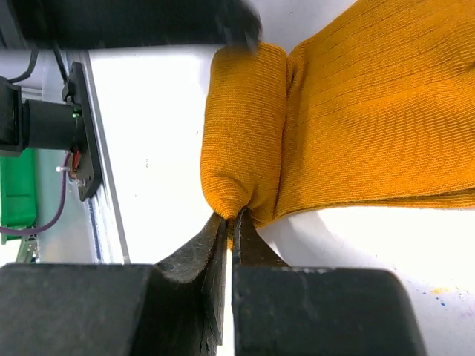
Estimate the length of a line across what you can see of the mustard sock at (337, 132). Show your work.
Actual span ≈ 8.1 cm
Opposite edges: (337, 18), (337, 206)
Span in the image = 206 - 18 = 188 px
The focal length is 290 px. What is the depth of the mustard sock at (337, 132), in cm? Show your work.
Distance = focal length × actual span / span in the image = 290 × 8.1 / 188 = 12.5 cm
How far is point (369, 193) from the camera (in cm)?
11.5
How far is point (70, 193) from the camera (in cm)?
47.0
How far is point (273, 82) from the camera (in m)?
0.130
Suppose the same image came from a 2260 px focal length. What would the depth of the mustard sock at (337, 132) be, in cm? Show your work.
Distance = focal length × actual span / span in the image = 2260 × 8.1 / 188 = 97.4 cm
